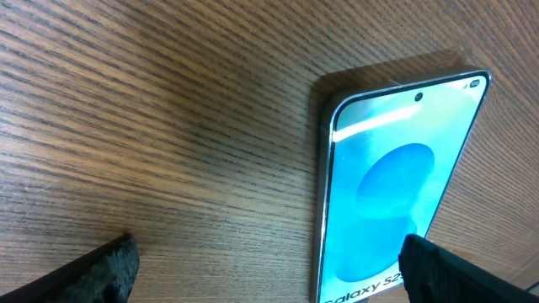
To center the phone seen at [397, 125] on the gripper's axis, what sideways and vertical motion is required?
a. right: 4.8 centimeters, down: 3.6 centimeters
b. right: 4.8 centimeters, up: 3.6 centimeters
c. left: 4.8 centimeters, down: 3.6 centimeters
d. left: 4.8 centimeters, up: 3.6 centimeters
b
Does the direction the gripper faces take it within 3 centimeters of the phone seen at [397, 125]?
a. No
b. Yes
a
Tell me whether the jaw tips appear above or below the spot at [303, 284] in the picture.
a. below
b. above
b
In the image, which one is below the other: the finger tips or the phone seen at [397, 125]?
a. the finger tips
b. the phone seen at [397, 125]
a
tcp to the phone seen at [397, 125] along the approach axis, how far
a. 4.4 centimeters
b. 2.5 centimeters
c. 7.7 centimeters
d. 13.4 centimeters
b
